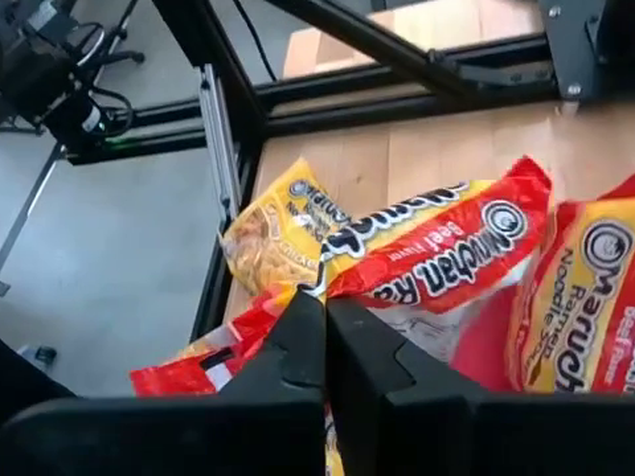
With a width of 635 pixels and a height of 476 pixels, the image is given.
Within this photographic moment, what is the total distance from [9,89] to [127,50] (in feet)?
7.994

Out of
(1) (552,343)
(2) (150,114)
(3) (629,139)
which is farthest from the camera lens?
(2) (150,114)

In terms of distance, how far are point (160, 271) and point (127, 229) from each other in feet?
1.001

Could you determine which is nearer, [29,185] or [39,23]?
[39,23]

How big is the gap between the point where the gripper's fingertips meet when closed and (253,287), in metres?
0.258

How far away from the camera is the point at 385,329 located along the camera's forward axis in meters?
0.082

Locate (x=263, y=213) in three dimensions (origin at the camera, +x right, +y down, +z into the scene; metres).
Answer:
(-0.049, -0.022, 0.392)

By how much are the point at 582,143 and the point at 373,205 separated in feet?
0.590

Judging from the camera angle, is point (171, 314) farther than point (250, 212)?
Yes

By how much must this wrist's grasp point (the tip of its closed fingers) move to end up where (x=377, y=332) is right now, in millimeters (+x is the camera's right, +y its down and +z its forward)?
(8, -1, -29)

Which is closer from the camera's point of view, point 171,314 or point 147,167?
point 171,314

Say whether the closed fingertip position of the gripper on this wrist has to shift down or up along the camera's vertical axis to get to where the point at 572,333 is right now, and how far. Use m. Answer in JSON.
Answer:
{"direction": "down", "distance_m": 0.023}

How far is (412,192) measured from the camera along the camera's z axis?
39.9cm

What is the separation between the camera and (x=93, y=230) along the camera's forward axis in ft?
5.894

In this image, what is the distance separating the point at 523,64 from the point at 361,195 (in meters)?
0.202

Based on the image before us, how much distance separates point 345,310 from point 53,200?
230.5 cm

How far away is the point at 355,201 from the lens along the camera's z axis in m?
0.412

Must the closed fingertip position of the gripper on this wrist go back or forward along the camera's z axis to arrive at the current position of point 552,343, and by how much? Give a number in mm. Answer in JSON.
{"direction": "forward", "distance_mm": 90}

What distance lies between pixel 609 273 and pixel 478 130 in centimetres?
25.2

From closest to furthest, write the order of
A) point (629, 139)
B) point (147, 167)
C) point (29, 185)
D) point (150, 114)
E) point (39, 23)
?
point (39, 23)
point (629, 139)
point (150, 114)
point (147, 167)
point (29, 185)

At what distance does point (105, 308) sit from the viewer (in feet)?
5.115

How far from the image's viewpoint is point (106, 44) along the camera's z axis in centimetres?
250.6

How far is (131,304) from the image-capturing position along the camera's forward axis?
5.035 ft

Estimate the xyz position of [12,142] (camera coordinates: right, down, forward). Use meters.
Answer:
(-1.791, -0.564, 2.389)

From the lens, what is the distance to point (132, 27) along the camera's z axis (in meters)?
2.704

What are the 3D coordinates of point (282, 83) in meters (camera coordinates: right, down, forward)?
(-0.041, -0.180, 0.499)

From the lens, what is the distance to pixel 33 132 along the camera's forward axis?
2373 mm
